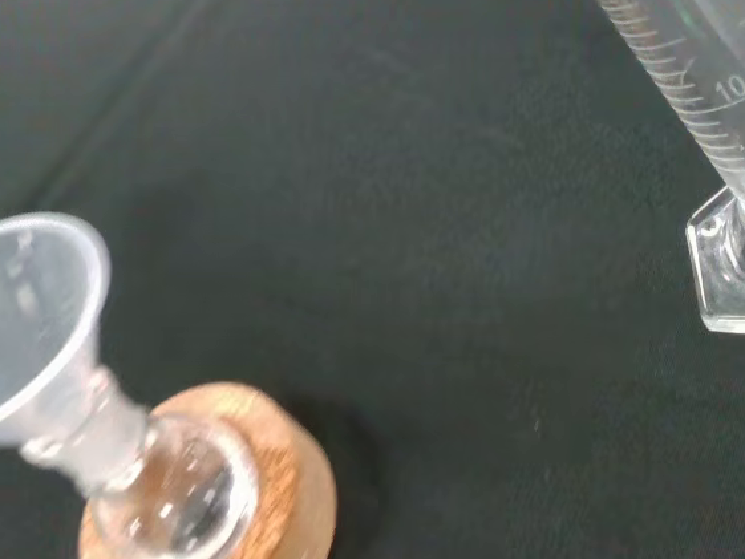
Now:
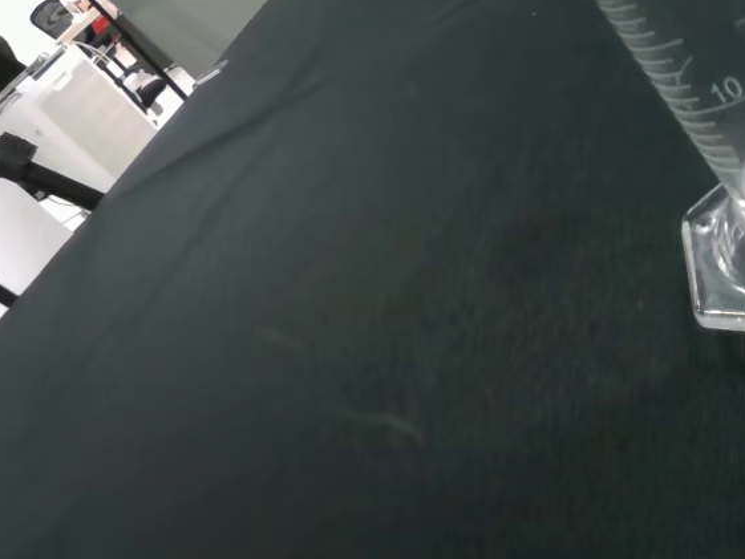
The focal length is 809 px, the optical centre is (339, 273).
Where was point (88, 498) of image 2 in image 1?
[214, 154]
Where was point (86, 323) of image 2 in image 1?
[147, 5]
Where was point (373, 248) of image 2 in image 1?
[468, 6]
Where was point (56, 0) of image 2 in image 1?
out of view
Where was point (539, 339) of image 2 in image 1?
[611, 101]
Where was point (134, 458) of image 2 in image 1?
[254, 131]
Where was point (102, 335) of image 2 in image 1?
[174, 21]
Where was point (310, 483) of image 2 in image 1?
[431, 167]
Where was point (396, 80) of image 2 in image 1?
out of view
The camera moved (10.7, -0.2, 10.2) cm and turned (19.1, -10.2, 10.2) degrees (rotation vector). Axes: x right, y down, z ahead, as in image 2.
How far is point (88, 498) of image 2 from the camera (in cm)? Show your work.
Match in image 1: (214, 154)
Lens distortion: small
Without the rotation = (214, 154) rotated by (-19.1, 10.2, -10.2) degrees = (364, 437)
Disparity in x = 364 - 88 = 276 px
Pixels from centre = 364 - 339 = 25 px
Depth = (focal length * move right - pixels from centre * move ahead) / disparity = (809 * 10.7 - 25 * 10.2) / 276 = (8656.3 - 255) / 276 = 8401.3 / 276 = 30.4 cm
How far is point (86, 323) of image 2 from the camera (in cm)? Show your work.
Match in image 1: (147, 5)
Lens distortion: small
Without the rotation = (147, 5) rotated by (-19.1, 10.2, -10.2) degrees = (282, 309)
Disparity in x = 282 - 86 = 196 px
Pixels from centre = 282 - 339 = -57 px
Depth = (focal length * move right - pixels from centre * move ahead) / disparity = (809 * 10.7 - (-57) * 10.2) / 196 = (8656.3 - (-581.4)) / 196 = 9237.7 / 196 = 47.1 cm
